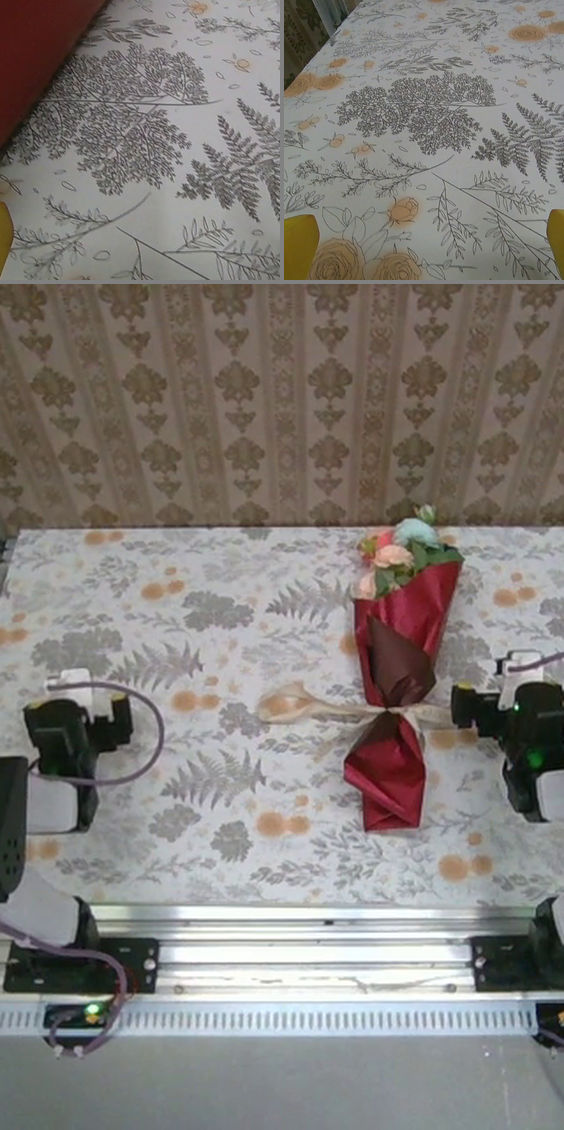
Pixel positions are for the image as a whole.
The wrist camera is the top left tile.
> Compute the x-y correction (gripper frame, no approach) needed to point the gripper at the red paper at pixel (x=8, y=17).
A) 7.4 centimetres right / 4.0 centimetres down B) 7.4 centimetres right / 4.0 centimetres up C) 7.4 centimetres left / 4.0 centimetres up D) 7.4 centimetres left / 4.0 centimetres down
C)
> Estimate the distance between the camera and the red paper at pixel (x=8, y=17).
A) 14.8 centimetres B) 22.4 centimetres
A)
